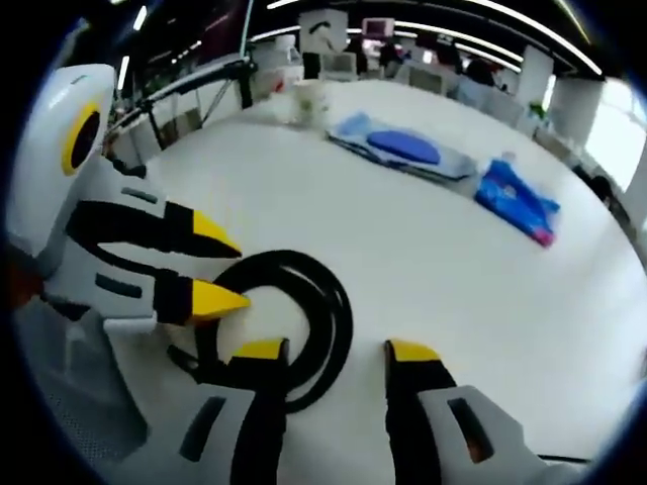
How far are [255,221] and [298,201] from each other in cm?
4.7

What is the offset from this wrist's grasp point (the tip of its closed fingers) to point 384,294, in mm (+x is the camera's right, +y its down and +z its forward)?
(24, -22, 17)

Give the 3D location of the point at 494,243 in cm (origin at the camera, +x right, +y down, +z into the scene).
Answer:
(16.5, -0.4, 17.5)

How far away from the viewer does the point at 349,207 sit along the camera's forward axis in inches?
7.81

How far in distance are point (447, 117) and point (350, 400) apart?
62.9 centimetres

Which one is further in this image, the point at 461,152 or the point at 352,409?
the point at 461,152

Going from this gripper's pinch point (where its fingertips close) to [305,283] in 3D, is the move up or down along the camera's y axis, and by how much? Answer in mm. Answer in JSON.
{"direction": "up", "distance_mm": 30}

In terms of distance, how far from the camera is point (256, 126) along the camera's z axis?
1.138 feet

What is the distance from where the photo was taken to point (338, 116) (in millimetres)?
371

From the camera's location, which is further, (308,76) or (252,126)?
(308,76)

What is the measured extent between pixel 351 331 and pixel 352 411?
0.168 feet

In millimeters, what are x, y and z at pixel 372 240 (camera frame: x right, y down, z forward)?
(32, -4, 174)

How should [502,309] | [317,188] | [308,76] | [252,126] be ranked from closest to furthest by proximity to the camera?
1. [502,309]
2. [317,188]
3. [252,126]
4. [308,76]

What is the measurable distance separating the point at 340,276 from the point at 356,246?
0.031m

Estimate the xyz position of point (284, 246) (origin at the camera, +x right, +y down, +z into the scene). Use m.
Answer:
(-0.039, 0.000, 0.170)

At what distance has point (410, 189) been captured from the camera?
0.220 m

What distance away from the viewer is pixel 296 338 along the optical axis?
125mm

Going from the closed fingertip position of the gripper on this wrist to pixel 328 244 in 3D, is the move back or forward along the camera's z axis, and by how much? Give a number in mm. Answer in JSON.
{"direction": "forward", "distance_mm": 44}

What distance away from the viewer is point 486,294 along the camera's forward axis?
0.462 ft

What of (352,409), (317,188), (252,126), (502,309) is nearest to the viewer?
(352,409)

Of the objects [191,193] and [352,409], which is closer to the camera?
[352,409]

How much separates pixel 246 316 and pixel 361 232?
112 millimetres

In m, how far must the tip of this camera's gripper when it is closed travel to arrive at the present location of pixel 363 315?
0.015

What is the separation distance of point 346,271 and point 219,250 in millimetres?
93

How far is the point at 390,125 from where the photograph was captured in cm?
31.7

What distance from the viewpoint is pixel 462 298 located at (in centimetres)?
14.0

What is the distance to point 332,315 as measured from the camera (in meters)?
0.131
